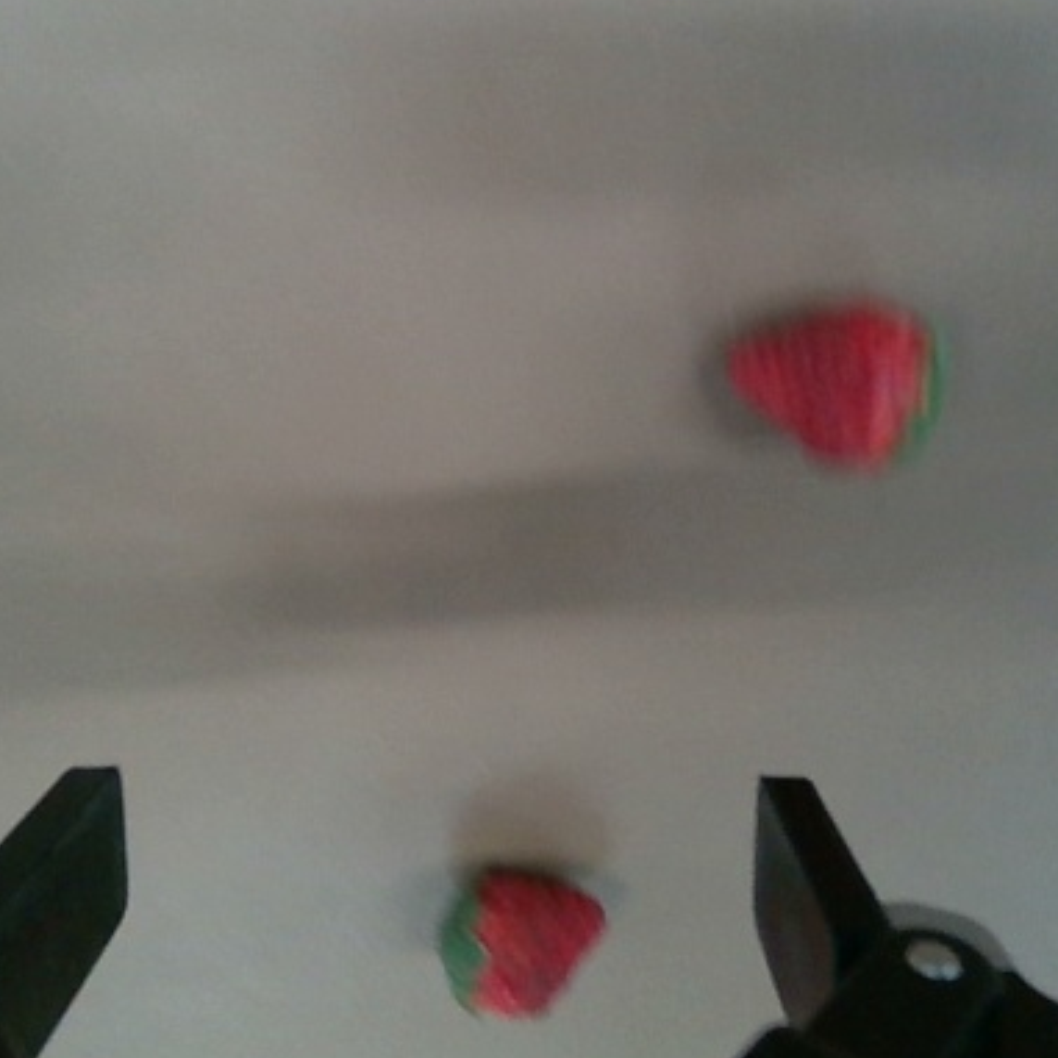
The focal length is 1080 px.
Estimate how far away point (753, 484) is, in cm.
22.3
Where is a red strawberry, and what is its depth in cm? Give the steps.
Location: (842, 373)
Edges: (792, 319), (916, 442)
Apparent size = √((916 − 792)² + (442 − 319)²) = 175 px
True size ≈ 3.1 cm
Depth = focal length × true size ÷ apparent size = 1080 × 3.1 ÷ 175 = 19.1 cm
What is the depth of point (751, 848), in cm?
26.0
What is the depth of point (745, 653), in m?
0.239
